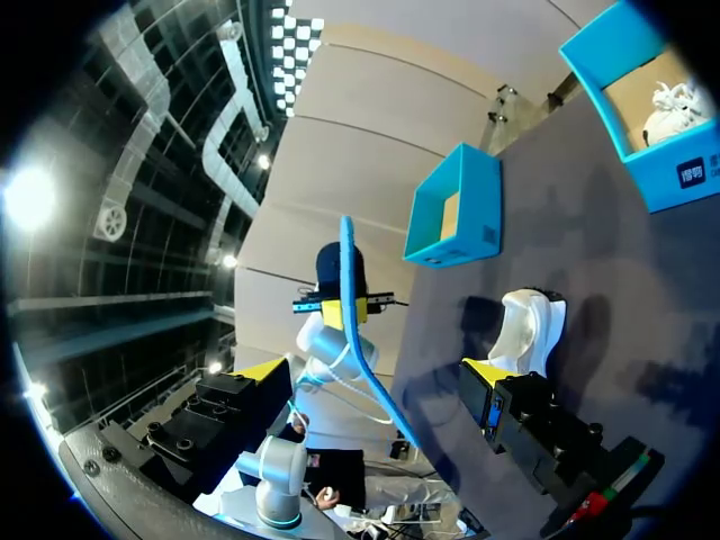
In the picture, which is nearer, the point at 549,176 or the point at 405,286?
the point at 549,176

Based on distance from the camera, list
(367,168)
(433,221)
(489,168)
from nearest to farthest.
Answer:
(489,168) → (433,221) → (367,168)

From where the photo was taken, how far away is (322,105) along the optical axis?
166.1 centimetres

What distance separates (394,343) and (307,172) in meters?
1.636

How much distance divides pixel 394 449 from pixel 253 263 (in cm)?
224.2

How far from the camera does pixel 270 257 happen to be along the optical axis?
172.3 centimetres

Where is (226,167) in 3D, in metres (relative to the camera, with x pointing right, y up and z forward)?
(-3.640, 2.669, 4.482)

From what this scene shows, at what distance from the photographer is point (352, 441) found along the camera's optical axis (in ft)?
5.997

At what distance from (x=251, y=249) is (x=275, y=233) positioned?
235mm

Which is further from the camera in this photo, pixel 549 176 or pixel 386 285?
pixel 386 285

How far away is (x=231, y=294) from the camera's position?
18.652 ft

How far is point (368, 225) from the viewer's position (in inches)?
80.47

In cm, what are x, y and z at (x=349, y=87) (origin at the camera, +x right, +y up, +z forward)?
(-23.9, 168.3, 160.1)

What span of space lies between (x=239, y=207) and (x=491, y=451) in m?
6.686

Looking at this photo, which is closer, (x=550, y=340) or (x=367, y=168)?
(x=550, y=340)

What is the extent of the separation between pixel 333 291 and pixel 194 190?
5.493 m

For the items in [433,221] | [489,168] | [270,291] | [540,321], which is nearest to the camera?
[540,321]

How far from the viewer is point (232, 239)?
5531mm

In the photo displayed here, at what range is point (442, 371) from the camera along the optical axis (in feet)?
2.229

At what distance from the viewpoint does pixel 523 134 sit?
479mm

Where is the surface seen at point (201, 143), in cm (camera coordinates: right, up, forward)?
(-355.6, 272.0, 327.6)

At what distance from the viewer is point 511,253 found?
0.505m

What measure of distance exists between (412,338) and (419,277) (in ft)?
0.903
